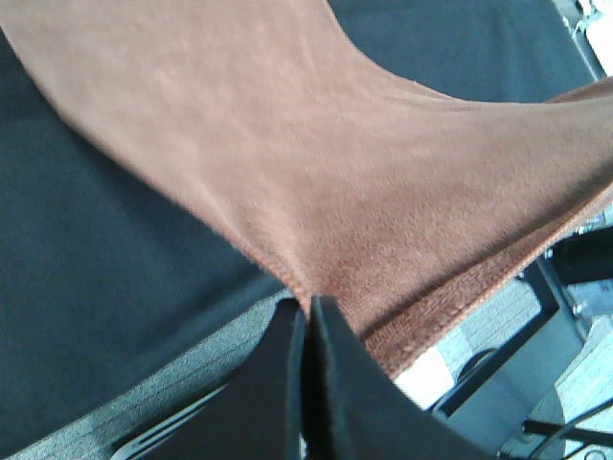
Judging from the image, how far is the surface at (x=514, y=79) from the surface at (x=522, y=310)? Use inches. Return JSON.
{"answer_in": 11.9}
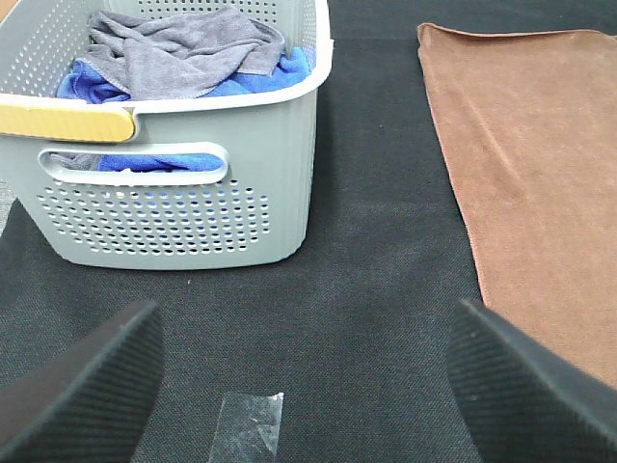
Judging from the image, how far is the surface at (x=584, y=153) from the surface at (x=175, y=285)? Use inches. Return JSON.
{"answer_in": 18.3}
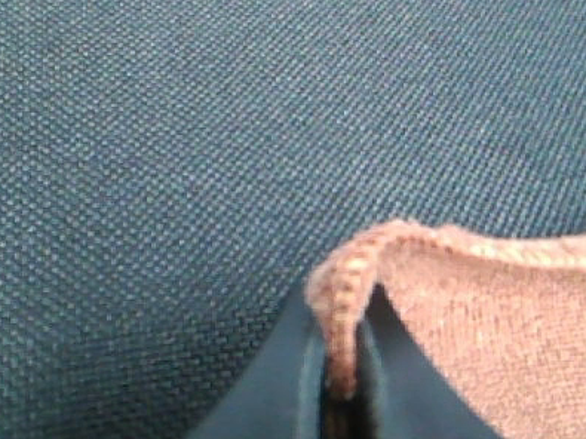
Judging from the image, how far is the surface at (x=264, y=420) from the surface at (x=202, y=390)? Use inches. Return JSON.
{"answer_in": 2.0}
